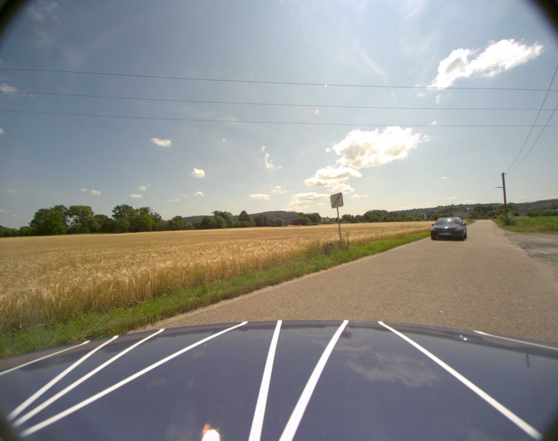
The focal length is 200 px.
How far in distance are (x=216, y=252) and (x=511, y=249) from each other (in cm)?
1469

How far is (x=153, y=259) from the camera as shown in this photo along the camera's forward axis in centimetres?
698

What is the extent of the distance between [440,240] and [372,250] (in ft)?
31.2

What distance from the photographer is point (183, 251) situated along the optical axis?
843 cm

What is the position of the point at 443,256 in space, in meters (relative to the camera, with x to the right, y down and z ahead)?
(7.05, 1.45, 8.45)

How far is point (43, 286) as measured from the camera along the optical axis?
4157 mm

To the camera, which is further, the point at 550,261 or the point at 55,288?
the point at 550,261

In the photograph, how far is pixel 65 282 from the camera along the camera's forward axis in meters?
4.43

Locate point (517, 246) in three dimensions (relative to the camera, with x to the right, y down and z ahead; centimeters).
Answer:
(1370, 135, 1132)

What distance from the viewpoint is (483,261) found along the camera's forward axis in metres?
7.26

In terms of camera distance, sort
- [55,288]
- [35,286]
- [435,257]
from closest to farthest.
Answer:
[55,288], [35,286], [435,257]

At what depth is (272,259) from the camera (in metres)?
7.31

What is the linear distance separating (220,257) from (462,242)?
15405mm

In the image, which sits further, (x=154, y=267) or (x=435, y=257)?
(x=435, y=257)

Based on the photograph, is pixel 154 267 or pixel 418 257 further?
pixel 418 257

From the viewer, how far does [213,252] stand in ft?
26.3

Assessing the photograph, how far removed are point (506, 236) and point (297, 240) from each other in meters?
17.8

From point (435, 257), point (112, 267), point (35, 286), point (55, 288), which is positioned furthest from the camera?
point (435, 257)

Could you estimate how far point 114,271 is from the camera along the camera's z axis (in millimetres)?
5363

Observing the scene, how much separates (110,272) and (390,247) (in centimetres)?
1173

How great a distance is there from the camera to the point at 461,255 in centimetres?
865

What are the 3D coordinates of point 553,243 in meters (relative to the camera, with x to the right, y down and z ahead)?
(16.10, 1.20, 11.53)

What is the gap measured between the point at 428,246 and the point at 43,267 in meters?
17.4
